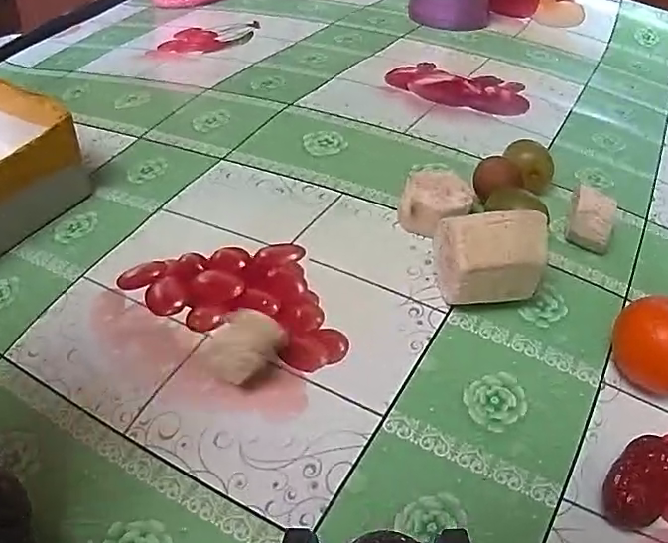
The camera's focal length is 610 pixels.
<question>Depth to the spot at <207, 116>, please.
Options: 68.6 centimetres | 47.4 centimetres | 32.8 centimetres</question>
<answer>32.8 centimetres</answer>
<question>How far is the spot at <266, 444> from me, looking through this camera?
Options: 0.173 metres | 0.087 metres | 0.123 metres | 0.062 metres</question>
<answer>0.173 metres</answer>
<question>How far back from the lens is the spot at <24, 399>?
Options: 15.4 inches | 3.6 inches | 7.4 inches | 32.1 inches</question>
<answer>7.4 inches</answer>
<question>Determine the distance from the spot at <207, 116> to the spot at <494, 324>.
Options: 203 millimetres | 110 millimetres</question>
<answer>203 millimetres</answer>
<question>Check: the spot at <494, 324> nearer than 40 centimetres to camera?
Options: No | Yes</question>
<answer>Yes</answer>
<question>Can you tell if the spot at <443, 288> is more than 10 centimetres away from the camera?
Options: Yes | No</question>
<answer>Yes</answer>
